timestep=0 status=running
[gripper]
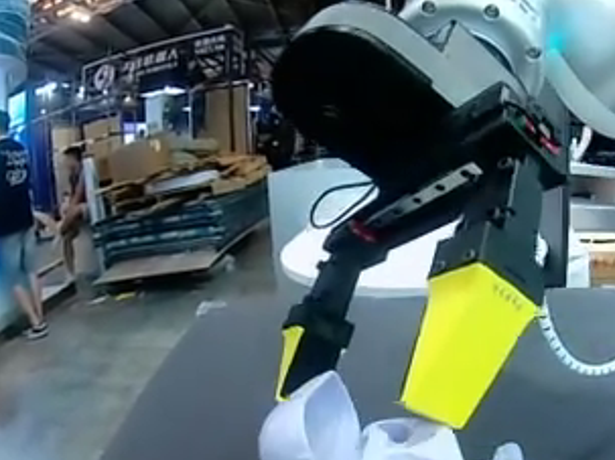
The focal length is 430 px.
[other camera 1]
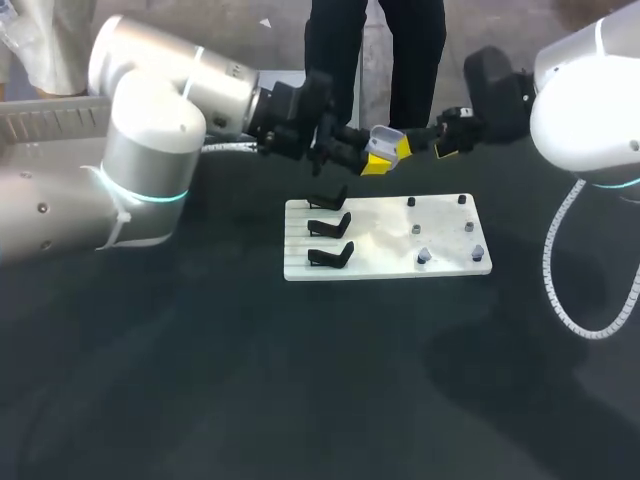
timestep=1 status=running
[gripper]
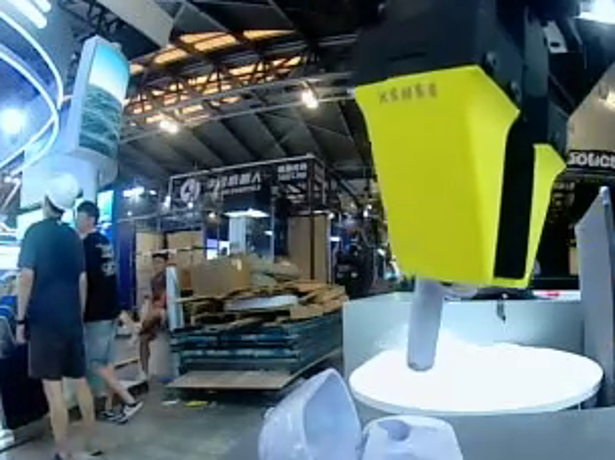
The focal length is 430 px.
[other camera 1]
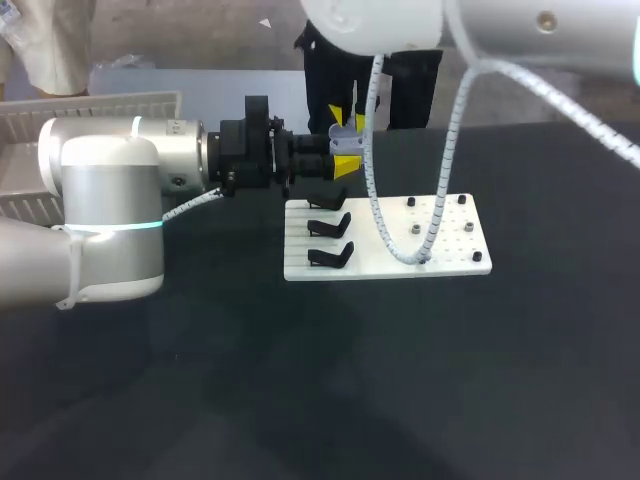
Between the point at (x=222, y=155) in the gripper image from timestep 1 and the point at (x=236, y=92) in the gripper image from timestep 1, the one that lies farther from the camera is the point at (x=222, y=155) in the gripper image from timestep 1.
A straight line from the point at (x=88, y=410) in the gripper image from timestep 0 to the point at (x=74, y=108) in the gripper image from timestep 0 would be 491 cm long.
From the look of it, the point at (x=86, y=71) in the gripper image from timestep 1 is 289 cm from the camera.
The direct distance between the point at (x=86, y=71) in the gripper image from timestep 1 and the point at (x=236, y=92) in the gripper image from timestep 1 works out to 268 cm.
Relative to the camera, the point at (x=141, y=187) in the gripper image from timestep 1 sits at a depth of 581 cm.
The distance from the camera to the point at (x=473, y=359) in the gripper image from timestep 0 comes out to 10 cm.
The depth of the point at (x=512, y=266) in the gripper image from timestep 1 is 9 cm.
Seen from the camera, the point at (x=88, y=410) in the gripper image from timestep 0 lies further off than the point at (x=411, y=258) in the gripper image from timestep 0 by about 60 cm.
